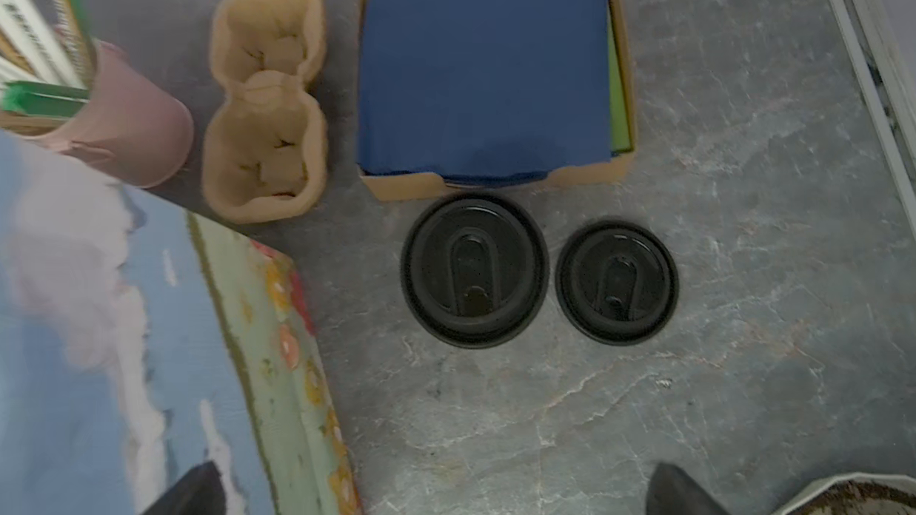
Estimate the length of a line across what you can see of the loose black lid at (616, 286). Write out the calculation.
True span ≈ 8.8 cm
Opposite edges: (609, 344), (624, 221)
Span in pixels = √((624 - 609)² + (344 - 221)²) = 124 px
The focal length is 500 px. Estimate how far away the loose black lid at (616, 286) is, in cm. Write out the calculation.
Depth = focal length × true span / span in pixels = 500 × 8.8 / 124 = 35.5 cm
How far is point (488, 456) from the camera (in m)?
0.371
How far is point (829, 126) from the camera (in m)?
0.390
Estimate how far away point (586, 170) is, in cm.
36.8
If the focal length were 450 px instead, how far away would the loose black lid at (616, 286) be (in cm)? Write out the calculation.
Depth = focal length × true span / span in pixels = 450 × 8.8 / 124 = 31.9 cm
